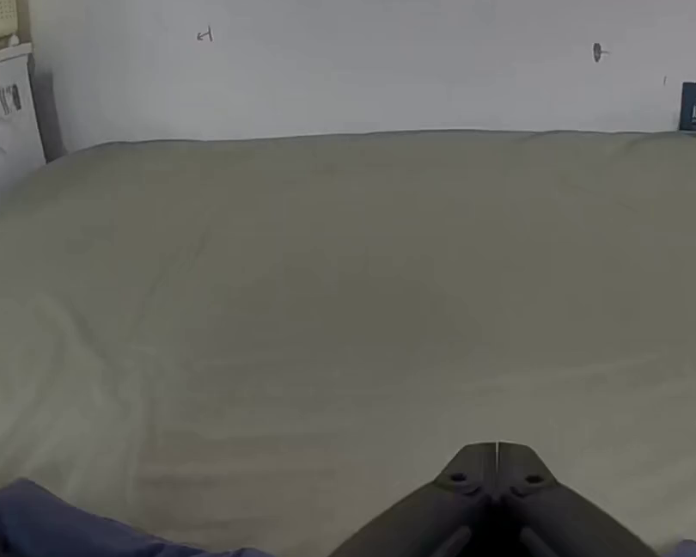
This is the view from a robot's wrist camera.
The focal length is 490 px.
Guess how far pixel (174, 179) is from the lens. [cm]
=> Roughly 92.0 cm
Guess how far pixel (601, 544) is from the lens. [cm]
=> Roughly 6.3 cm
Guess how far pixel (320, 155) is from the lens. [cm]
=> Roughly 94.2 cm
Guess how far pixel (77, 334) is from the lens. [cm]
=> Roughly 47.0 cm
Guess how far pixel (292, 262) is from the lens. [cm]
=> Roughly 54.8 cm
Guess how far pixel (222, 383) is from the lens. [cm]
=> Roughly 38.4 cm
